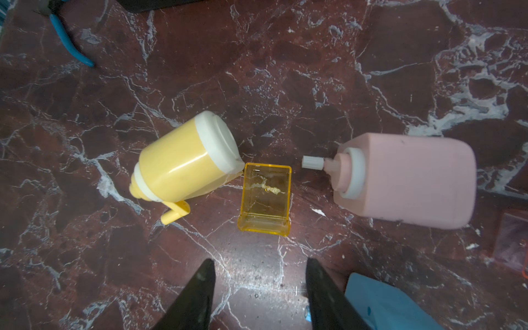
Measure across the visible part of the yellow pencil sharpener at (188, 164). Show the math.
Real span ≈ 8.1 cm
Opposite edges: (142, 199), (231, 133)
Span in pixels = √((231 − 142)² + (199 − 133)²) = 111 px
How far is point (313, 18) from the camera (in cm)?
20.6
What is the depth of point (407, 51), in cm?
19.3
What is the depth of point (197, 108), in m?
0.22
